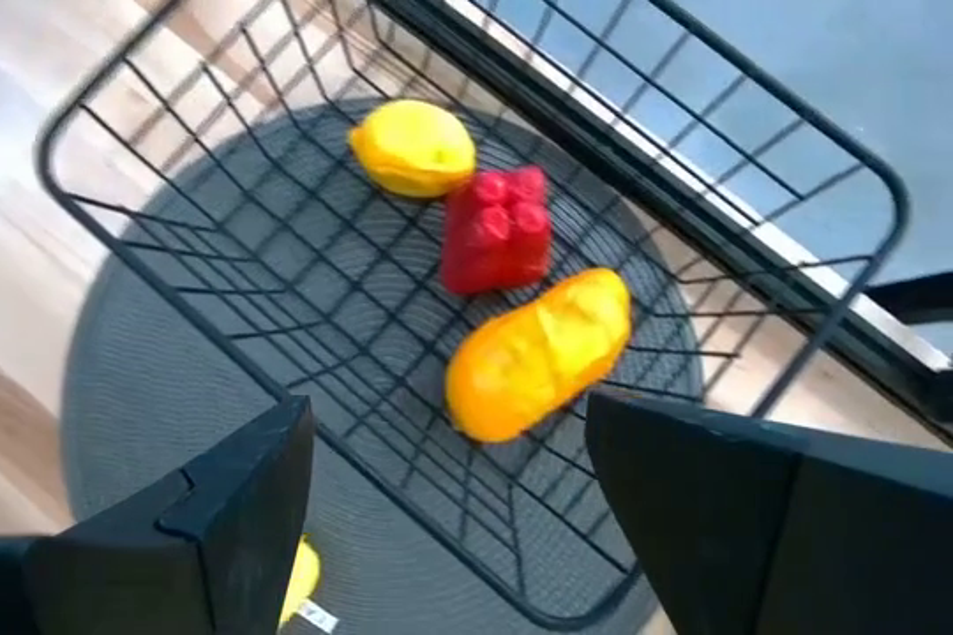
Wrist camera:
How far ahead along the tool axis is the red pepper seen at <496, 223> from the TCP?

about 18.1 cm

how far is the lemon seen at <410, 141> off the gripper centerline, left or right?

left by 0.5 cm

Looking down the gripper's axis, how far ahead of the tips is the lemon seen at <410, 141>?

about 22.5 cm

How far the fingers are from the basket seen at <288, 256>?

about 25.5 cm

In the wrist view, how should the gripper be shifted to sit in line with the red pepper seen at <496, 223>?

right by 3.6 cm, up by 0.1 cm

